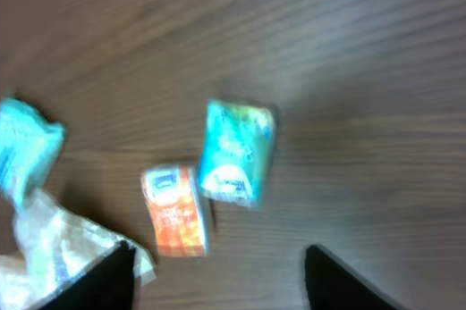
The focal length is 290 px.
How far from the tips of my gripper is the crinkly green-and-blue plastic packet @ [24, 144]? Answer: About 29.4 cm
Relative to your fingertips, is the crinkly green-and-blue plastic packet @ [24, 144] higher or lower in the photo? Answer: Higher
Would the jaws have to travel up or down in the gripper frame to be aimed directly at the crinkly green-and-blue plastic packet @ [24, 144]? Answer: Down
